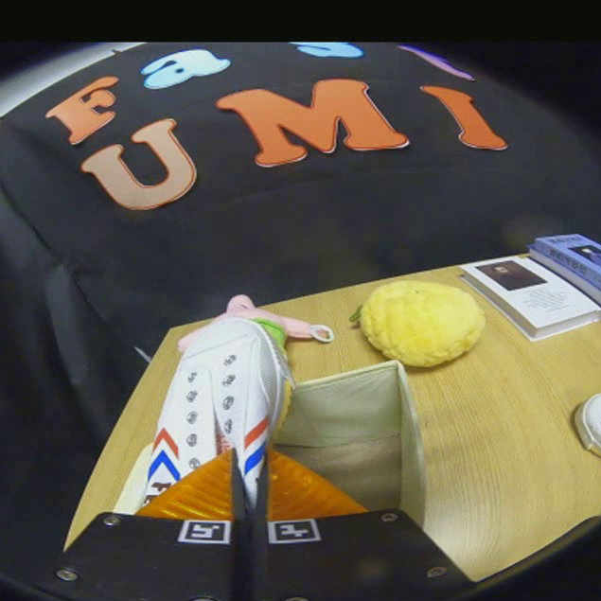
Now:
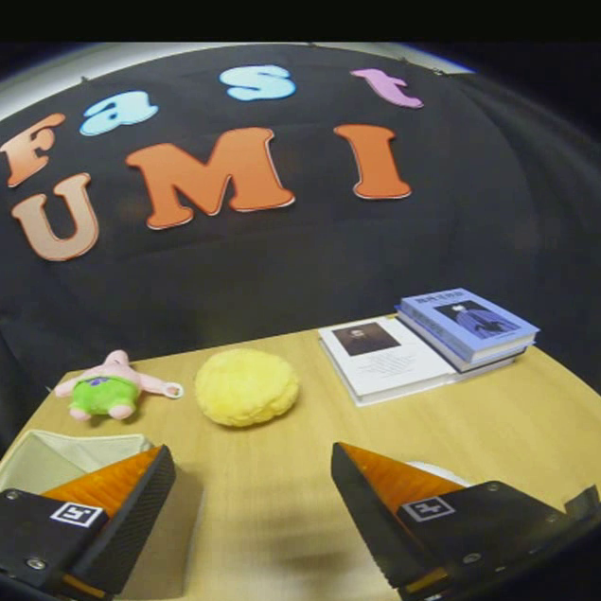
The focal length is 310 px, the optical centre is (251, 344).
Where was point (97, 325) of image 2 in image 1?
[195, 276]
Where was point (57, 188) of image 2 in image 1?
[136, 136]
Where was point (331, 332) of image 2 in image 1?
[475, 268]
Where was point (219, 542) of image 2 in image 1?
[448, 504]
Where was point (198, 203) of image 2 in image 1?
[310, 141]
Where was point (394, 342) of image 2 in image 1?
[539, 279]
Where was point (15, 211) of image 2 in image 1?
[86, 166]
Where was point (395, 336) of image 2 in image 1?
[537, 273]
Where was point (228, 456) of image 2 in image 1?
[423, 402]
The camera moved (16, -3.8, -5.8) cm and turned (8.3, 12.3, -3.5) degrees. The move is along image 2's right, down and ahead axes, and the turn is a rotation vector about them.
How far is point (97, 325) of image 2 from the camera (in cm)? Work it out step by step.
Same point in image 1: (195, 276)
Lens distortion: too large to triangulate
Estimated depth ≈ 83.3 cm
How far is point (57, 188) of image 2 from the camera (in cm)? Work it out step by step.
Same point in image 1: (136, 136)
Lens distortion: too large to triangulate
Estimated depth ≈ 61.2 cm
